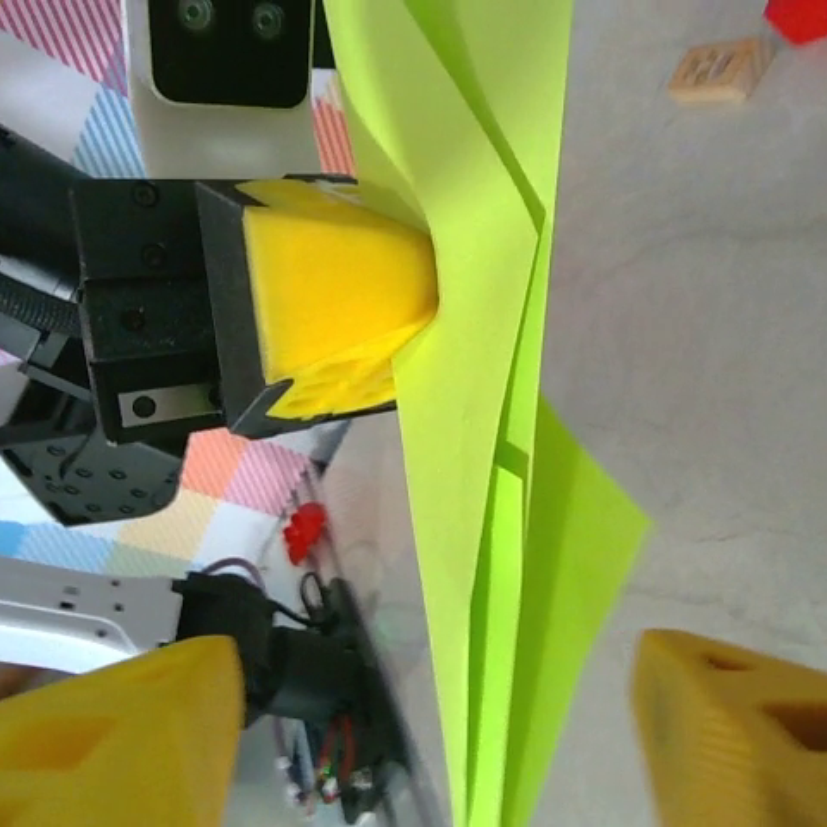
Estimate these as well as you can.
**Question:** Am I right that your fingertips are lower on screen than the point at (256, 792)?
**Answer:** No.

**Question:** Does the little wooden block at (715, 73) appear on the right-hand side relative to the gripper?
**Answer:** Yes.

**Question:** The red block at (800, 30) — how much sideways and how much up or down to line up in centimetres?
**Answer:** 19.1 cm to the right and 9.8 cm up.

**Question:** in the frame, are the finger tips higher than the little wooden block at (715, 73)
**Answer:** No.

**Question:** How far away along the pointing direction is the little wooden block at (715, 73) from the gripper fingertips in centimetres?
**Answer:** 37.0 cm.

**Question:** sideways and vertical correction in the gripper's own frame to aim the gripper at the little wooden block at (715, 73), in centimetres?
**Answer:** 16.6 cm to the right and 7.9 cm up.

